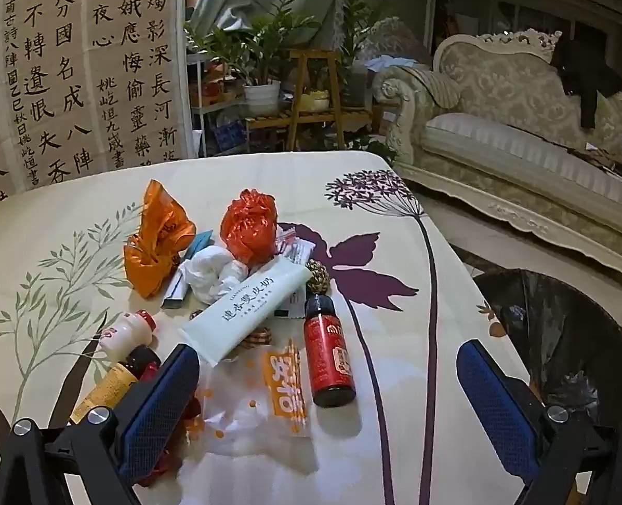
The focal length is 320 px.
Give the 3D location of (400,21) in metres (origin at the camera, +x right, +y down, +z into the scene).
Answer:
(1.062, -2.875, 3.074)

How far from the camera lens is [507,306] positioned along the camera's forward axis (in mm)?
368

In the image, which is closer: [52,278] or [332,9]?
[52,278]

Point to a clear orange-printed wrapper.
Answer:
[283, 391]

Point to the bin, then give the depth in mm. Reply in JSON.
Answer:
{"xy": [561, 341], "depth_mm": 336}

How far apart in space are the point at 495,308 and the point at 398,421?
0.967ft

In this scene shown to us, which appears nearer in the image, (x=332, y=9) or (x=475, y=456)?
(x=475, y=456)

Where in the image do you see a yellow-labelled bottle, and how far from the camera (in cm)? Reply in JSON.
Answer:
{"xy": [115, 383], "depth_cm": 14.6}

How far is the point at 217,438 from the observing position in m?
0.142

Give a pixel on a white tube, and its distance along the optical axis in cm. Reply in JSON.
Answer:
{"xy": [247, 308], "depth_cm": 19.0}

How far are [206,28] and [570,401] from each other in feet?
5.111

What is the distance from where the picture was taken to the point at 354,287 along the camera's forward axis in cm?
24.2

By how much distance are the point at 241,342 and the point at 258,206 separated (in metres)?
0.107

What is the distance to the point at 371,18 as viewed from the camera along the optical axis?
4.005ft

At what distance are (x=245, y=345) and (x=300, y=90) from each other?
118.3 cm

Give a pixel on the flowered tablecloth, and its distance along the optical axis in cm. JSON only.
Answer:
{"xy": [400, 201], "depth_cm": 35.1}

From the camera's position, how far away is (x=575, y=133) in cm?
135.1

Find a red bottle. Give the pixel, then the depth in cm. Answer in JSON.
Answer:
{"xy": [329, 357], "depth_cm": 16.8}

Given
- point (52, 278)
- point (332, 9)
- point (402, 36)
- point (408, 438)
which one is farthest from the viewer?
point (402, 36)

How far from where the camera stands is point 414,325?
211 millimetres

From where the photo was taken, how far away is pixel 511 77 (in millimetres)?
1520

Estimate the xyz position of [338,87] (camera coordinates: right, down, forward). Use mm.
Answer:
(105, -685, 1194)

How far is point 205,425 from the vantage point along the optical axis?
5.70 inches
